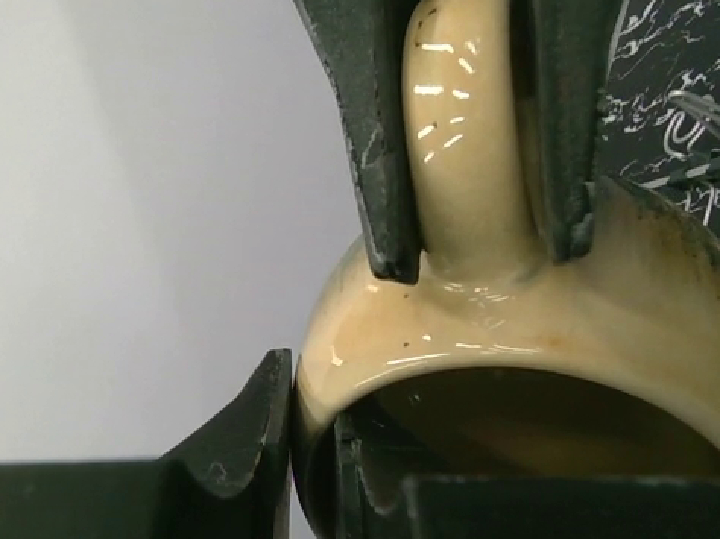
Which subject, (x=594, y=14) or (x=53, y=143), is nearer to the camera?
(x=594, y=14)

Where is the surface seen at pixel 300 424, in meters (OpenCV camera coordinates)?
(-0.012, 0.030, 0.112)

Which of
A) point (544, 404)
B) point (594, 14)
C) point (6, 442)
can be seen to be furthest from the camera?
point (6, 442)

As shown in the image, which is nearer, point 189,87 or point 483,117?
point 483,117

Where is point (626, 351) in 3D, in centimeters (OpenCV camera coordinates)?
(3.9, 1.2, 8.8)

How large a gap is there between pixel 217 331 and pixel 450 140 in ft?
2.07

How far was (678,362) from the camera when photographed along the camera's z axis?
0.09 m

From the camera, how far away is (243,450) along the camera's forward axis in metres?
0.08

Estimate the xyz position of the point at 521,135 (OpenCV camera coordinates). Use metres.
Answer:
(0.023, -0.019, 0.086)

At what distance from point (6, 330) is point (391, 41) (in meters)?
0.67

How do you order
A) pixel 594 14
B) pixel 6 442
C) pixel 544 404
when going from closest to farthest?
1. pixel 594 14
2. pixel 544 404
3. pixel 6 442

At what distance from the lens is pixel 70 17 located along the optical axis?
651mm

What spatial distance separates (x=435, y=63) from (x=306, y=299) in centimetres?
63.4

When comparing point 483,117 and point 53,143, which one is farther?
point 53,143

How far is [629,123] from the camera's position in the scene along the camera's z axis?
0.69 meters

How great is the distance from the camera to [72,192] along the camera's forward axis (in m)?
0.65

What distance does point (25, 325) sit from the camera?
2.056ft

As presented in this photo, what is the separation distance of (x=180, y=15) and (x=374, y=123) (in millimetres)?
689

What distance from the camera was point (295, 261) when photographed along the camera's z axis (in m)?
0.71

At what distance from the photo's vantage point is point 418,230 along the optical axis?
0.09 m

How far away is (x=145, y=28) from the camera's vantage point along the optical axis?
673 millimetres

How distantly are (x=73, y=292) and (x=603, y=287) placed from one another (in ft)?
2.15

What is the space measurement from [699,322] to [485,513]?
7.1 centimetres
